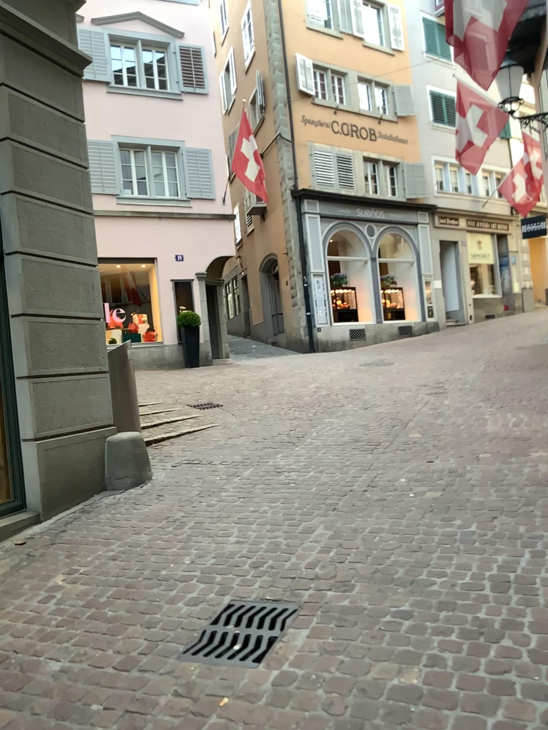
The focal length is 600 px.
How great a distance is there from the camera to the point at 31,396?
460 centimetres

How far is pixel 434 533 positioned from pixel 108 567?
187cm

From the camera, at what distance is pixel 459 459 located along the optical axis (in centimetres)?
482

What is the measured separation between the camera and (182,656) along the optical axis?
8.11ft

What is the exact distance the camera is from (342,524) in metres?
3.72

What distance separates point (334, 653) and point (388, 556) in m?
0.91

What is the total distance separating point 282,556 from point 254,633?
0.81 m

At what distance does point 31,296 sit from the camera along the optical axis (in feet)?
15.3

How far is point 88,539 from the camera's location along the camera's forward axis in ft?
13.2

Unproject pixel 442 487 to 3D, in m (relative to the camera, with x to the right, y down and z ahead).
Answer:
(1.17, 0.90, 4.16)

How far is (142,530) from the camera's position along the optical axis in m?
4.05

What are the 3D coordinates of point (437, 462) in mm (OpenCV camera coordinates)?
(1312, 841, 4832)

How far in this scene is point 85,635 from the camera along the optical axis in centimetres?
273

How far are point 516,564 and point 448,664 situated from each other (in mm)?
876

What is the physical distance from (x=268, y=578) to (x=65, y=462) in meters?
2.46

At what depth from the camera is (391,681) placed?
6.93 feet

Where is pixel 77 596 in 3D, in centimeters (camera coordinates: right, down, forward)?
(-103, 125, 316)
